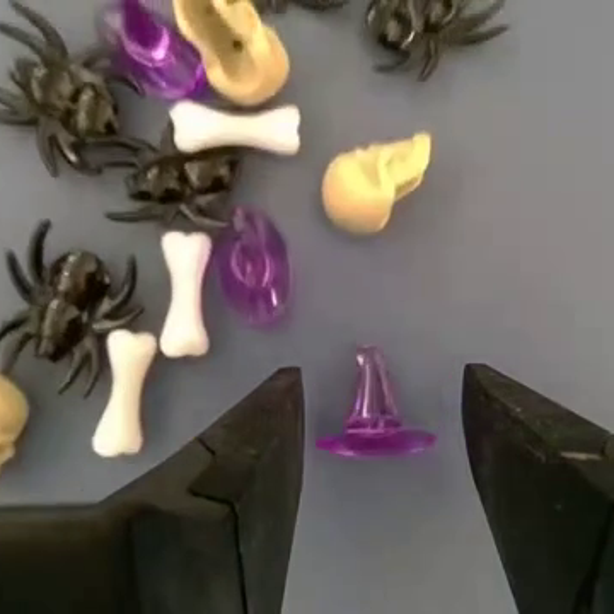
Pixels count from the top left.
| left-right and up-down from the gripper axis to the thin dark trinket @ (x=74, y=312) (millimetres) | 60 left, 17 up |
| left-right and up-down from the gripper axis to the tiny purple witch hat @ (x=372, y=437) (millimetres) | 2 left, 6 down |
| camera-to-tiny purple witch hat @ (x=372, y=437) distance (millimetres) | 109 |
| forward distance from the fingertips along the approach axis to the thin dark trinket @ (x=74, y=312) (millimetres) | 5 |
